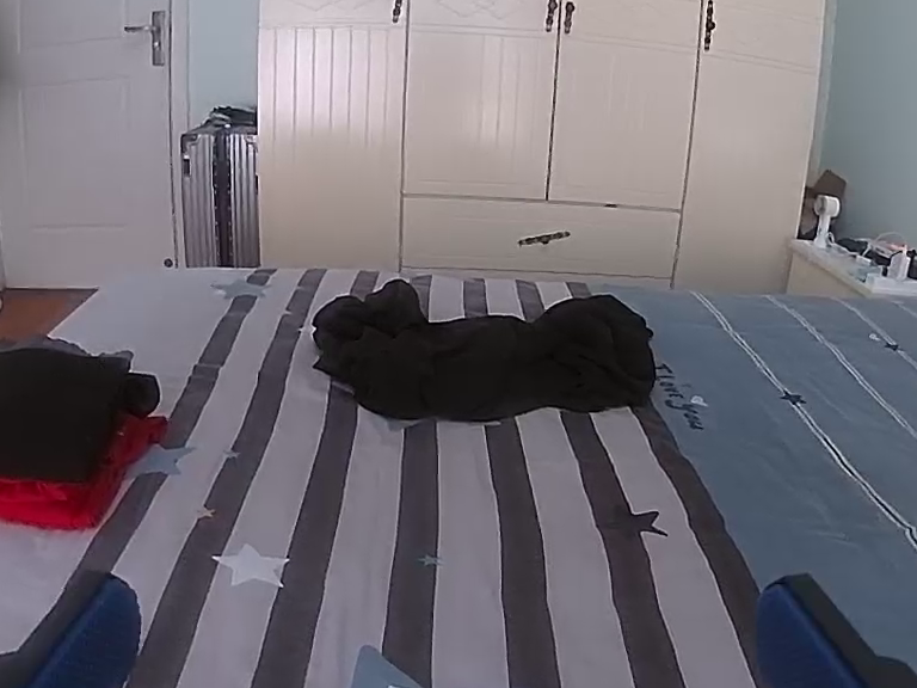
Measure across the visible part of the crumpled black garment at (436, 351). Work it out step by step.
Real size: about 47.7 cm
Opposite edges: (315, 349), (652, 356)
Size in pixels = sqrt((652 - 315)^2 + (356 - 349)^2) = 337 px
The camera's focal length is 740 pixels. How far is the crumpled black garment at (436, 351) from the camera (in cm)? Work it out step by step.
Distance from the camera = focal length * real size / size in pixels = 740 * 47.7 / 337 = 104.7 cm
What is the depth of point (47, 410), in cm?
69.4
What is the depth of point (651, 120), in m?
1.885
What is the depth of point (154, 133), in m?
2.353
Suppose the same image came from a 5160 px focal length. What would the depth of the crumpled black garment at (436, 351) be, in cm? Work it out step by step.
Distance from the camera = focal length * real size / size in pixels = 5160 * 47.7 / 337 = 730.4 cm
